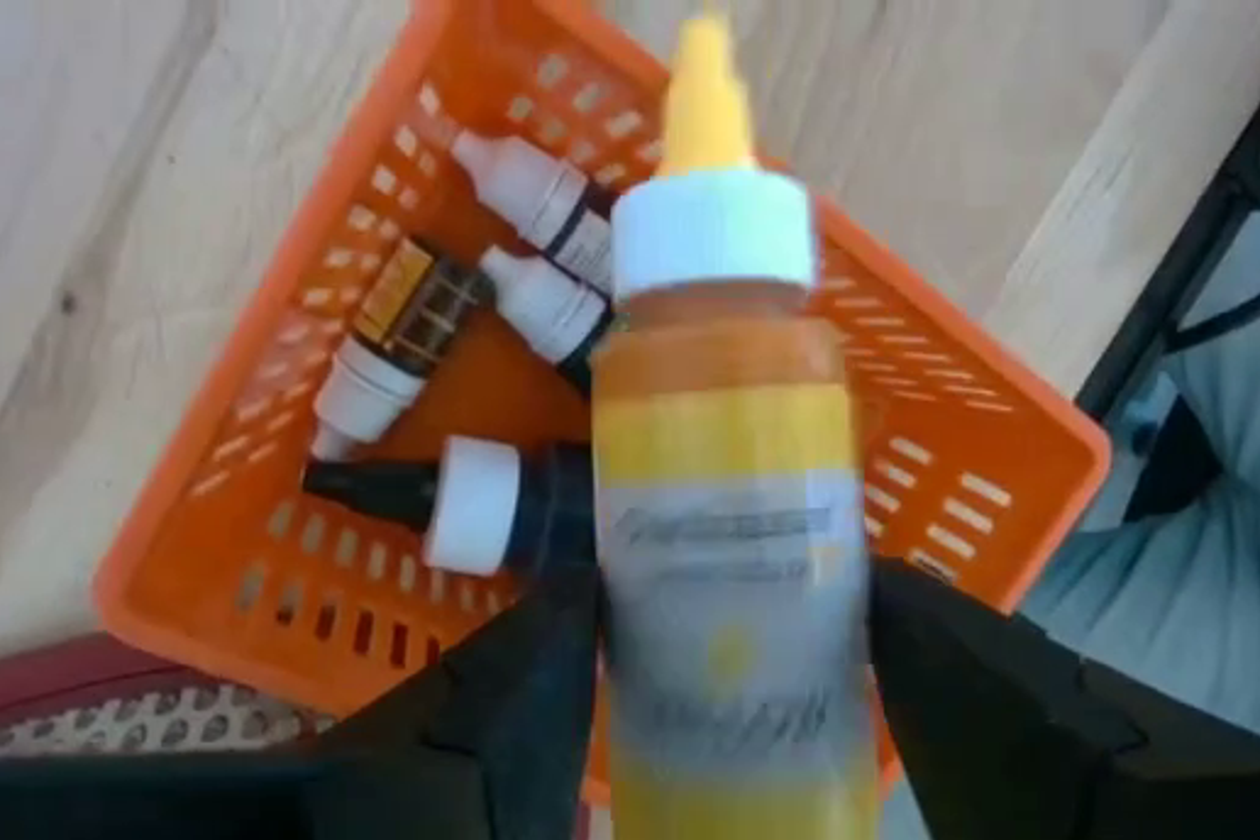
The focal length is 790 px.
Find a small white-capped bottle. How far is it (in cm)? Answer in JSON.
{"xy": [538, 191], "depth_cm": 14.8}
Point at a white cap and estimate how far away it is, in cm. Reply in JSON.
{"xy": [462, 548], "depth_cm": 14.9}
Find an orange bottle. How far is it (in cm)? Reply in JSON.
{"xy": [728, 477], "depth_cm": 9.1}
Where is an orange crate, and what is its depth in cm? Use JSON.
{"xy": [277, 589], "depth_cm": 13.5}
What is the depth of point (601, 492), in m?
0.101
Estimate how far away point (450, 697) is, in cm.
6.7
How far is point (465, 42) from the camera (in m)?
0.116
